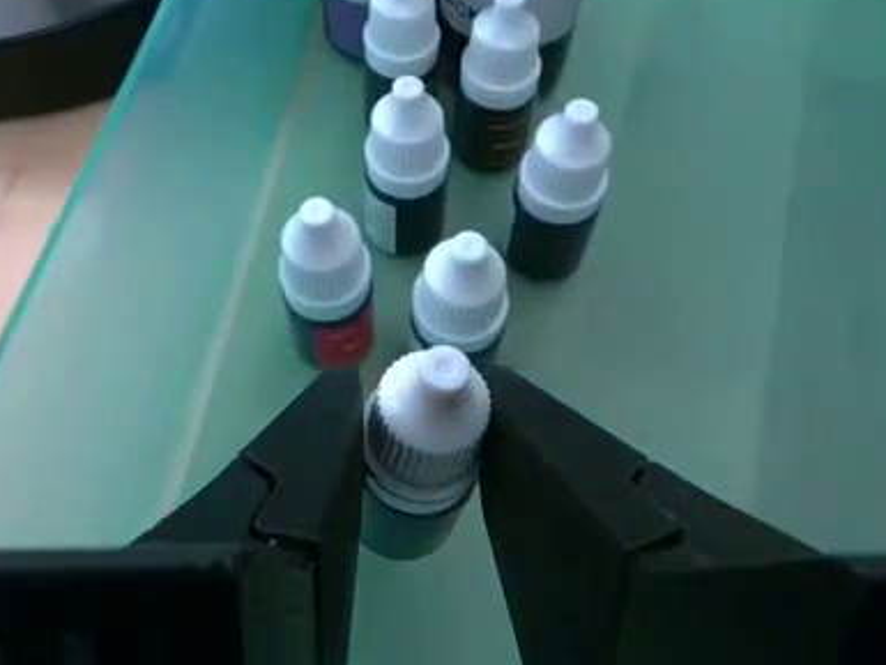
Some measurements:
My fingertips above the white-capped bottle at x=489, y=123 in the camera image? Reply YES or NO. NO
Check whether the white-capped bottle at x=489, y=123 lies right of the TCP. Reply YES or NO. YES
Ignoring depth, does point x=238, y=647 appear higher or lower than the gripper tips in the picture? lower
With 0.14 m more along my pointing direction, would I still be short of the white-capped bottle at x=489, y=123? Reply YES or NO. NO
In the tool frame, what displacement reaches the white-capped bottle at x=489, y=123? 0.019 m right / 0.029 m up / 0.081 m forward
